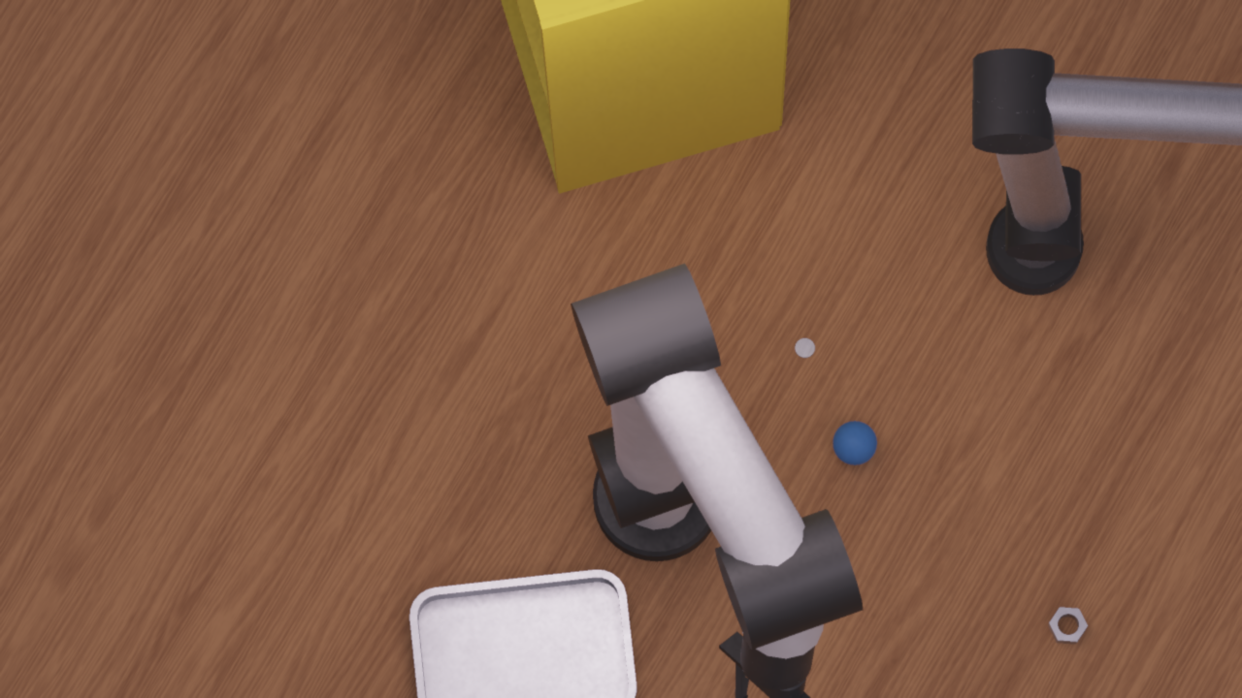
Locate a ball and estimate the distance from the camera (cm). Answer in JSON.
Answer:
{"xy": [855, 443], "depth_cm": 494.3}

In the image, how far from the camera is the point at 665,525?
4.923 m

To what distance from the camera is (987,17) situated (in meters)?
5.078

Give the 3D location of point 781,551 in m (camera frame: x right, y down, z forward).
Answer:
(0.137, 0.172, 4.374)

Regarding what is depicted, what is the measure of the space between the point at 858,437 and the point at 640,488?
28.6 centimetres

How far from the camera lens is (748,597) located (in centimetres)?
437.0

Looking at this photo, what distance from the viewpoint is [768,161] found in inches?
198.78

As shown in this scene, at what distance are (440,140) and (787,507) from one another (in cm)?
82.3

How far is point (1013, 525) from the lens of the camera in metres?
4.966

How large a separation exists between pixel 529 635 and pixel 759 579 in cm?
61.3

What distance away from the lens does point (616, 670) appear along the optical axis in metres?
4.937

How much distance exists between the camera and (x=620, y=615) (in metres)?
4.949

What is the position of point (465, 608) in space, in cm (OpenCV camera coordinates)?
(-15.0, 25.0, 495.2)

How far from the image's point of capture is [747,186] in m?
5.044

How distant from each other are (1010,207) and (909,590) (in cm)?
38.7
